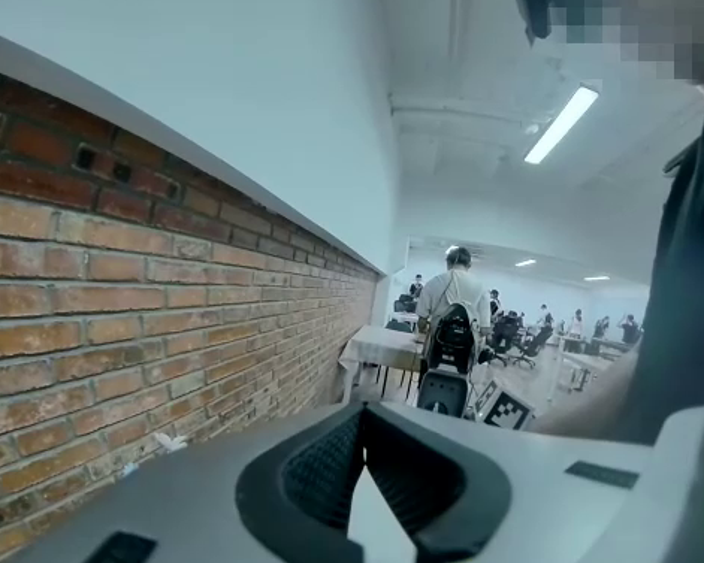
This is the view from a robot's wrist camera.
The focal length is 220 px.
The camera sees point x=369, y=374 at a depth of 2.96m.
A straight line from point x=190, y=403 to point x=172, y=148 would be 0.61m long.
Of point x=468, y=254 and point x=207, y=241, the one sitting further away is point x=468, y=254.
The distance from the camera to point x=190, y=403 is 0.49m.
Taking depth into account, point x=207, y=241 and point x=468, y=254 are 1.59m apart.
Seen from the camera, point x=552, y=172 lies at a depth of 2.58m.
Of the two, point x=514, y=229 and point x=172, y=148, the farther is point x=514, y=229.
